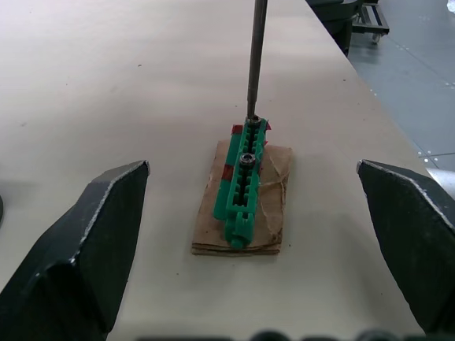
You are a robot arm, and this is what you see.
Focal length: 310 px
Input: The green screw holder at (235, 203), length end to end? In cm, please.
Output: Around 4.3 cm
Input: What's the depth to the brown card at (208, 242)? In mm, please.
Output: Around 95 mm
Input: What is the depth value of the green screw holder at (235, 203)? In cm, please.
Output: Around 9.4 cm
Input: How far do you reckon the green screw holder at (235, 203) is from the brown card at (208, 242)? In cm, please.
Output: Around 1.5 cm
